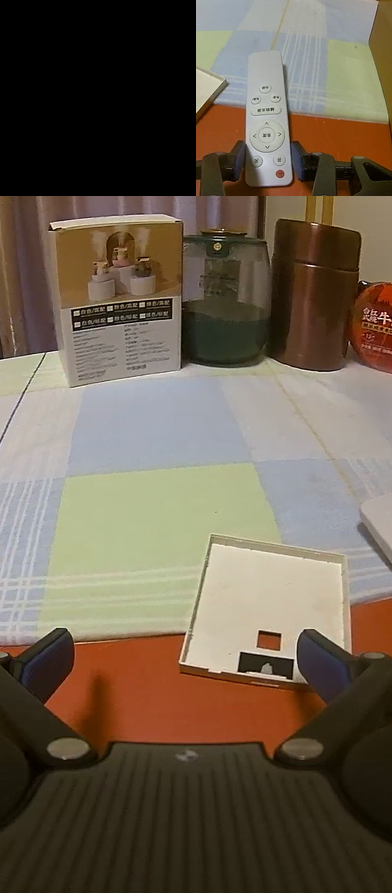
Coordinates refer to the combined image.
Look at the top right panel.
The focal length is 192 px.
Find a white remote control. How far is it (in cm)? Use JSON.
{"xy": [267, 117], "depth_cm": 14.9}
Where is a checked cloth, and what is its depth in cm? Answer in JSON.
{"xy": [217, 25], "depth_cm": 29.9}
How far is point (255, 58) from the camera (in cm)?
19.5
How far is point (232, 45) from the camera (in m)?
0.262
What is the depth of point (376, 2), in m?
0.340
